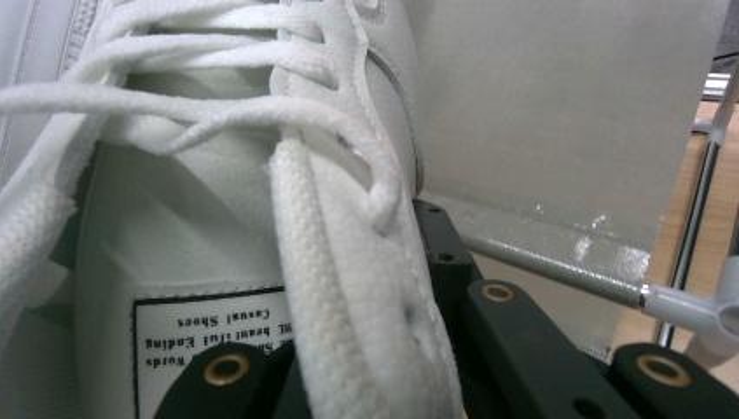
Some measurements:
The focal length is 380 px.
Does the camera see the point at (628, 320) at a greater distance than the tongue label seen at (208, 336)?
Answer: Yes
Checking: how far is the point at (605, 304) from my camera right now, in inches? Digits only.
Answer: 12.0
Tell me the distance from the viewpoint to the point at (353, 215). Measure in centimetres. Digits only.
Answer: 6.9
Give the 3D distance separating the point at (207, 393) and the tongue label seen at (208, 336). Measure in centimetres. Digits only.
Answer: 3.5
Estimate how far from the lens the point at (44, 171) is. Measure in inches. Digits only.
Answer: 2.9
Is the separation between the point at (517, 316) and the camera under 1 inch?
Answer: No
